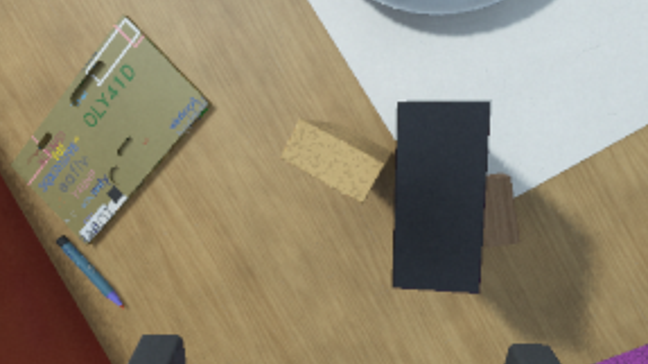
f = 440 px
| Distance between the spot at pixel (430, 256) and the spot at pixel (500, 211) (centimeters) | 16.3 |
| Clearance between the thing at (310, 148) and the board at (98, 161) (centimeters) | 11.5 |
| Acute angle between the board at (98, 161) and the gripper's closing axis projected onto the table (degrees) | 47 |
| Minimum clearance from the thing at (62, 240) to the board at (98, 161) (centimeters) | 1.4 |
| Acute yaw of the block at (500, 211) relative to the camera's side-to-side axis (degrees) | 79 |
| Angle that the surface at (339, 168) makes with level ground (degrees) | 0 |
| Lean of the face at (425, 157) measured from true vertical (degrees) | 90 |
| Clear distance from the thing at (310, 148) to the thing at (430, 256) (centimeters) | 0.5 |
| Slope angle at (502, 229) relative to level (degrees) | 0 |
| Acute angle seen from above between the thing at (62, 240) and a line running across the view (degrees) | 46 |
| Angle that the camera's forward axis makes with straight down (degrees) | 12 |
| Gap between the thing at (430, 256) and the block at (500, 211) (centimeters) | 1.8 |
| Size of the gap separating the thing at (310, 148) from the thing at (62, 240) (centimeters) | 26.6 |
